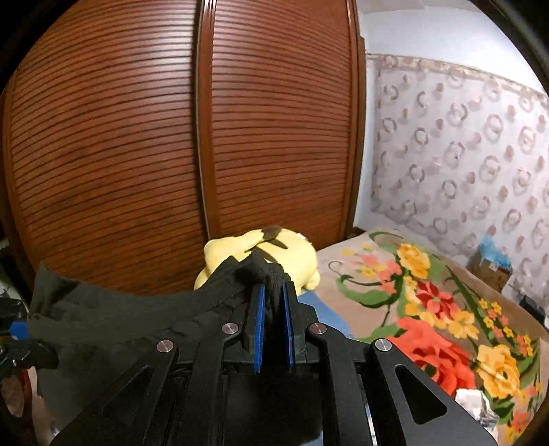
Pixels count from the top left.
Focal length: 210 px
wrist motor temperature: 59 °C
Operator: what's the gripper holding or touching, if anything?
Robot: a black piece of cloth
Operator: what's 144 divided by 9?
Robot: 16
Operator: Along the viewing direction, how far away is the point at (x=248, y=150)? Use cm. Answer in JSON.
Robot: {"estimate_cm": 72.9}
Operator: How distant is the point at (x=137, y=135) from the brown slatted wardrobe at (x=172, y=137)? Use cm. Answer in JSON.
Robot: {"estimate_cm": 12.0}
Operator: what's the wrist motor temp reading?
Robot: 59 °C
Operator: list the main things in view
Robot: slatted wooden wardrobe, floral bedding, black cloth, yellow soft item
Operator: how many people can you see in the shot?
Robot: There are no people in view.
